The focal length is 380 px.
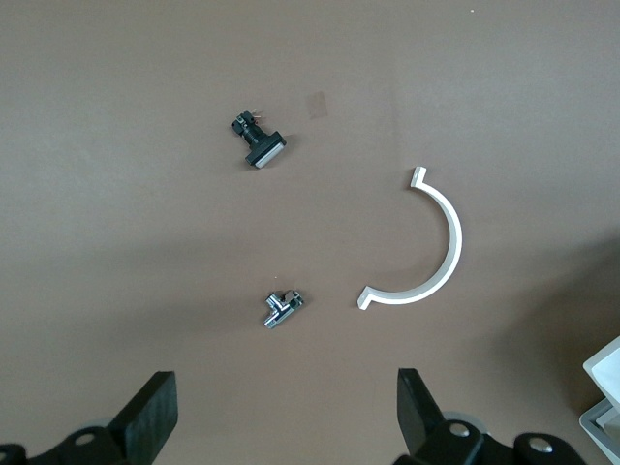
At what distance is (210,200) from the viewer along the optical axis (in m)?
0.48

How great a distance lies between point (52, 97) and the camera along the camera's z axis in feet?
1.50

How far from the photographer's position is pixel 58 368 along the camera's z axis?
516 mm

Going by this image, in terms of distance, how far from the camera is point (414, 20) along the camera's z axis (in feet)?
1.46

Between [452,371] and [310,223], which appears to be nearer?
[310,223]

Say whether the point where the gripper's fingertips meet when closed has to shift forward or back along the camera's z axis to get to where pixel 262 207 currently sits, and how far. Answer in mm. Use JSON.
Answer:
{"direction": "forward", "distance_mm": 317}

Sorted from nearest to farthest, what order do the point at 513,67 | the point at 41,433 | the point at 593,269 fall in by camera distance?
the point at 513,67 < the point at 593,269 < the point at 41,433

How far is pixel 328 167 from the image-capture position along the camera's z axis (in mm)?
473

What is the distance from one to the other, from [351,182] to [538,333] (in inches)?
13.11

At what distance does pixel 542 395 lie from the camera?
0.53m

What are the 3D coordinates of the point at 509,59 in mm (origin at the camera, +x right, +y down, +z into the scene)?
(238, -215, 452)

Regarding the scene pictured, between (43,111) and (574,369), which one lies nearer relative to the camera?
(43,111)

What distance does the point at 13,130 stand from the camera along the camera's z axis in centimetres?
46.2

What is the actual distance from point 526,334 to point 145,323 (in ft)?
1.71

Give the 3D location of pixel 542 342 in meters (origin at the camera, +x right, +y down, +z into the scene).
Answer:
(0.318, 0.146, 0.515)

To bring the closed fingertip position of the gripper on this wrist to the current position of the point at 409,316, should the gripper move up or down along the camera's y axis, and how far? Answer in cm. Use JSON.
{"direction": "down", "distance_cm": 4.5}

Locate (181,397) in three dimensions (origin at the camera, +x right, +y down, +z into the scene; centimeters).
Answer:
(-18.5, 22.6, 52.5)

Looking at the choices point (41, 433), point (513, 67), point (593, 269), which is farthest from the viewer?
point (41, 433)

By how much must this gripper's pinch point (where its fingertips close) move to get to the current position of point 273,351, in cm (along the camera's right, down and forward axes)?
(-4.4, 9.5, 35.0)

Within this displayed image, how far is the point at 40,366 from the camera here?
0.52m

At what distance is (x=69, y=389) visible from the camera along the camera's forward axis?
521 millimetres

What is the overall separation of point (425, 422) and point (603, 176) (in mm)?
513

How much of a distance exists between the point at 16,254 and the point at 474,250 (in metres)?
0.60

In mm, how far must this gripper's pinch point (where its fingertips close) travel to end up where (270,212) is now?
334

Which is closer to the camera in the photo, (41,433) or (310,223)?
(310,223)

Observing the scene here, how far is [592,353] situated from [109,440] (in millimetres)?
618

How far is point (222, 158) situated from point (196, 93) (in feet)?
0.27
